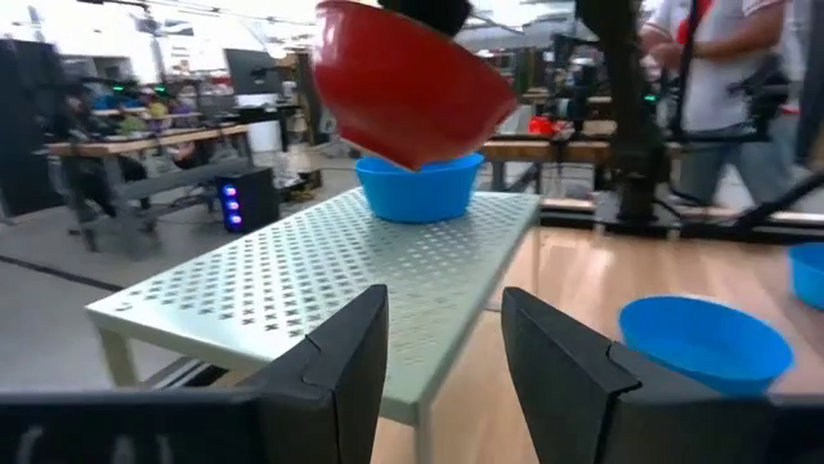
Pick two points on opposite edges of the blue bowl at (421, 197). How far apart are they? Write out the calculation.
Real span ≈ 9.7 cm
Edges: (365, 190), (472, 187)
Span in pixels = √((472 - 365)² + (190 - 187)²) = 107 px
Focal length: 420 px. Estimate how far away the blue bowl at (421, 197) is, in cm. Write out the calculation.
Depth = focal length × real span / span in pixels = 420 × 9.7 / 107 = 38.1 cm
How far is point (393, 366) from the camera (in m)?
0.18
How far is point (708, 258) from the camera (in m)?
0.58
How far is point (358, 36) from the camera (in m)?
0.18
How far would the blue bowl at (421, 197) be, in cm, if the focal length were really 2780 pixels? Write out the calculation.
Depth = focal length × real span / span in pixels = 2780 × 9.7 / 107 = 252.0 cm
